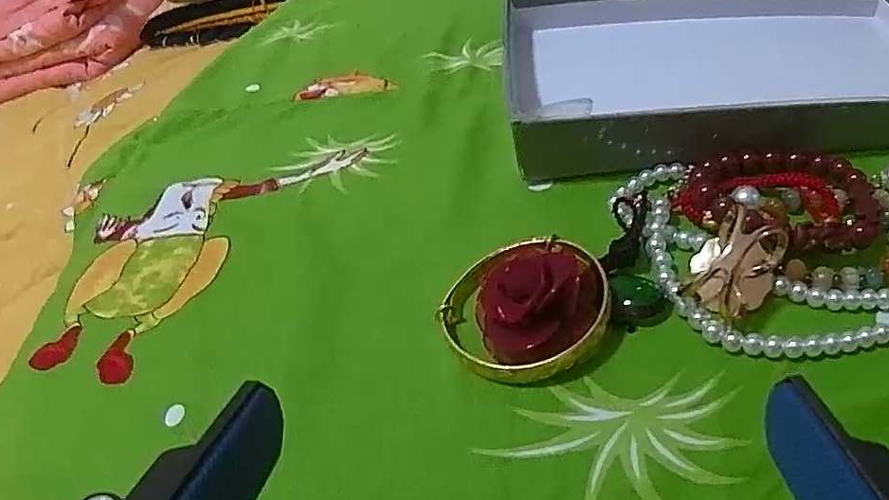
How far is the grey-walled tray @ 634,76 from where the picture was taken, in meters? About 0.331 meters from the camera.
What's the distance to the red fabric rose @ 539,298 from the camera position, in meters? I'd estimate 0.193 meters.
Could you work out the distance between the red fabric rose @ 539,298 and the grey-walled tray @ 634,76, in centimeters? Roughly 18.7 centimeters.
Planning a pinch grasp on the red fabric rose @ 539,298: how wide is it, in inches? Approximately 1.8 inches.
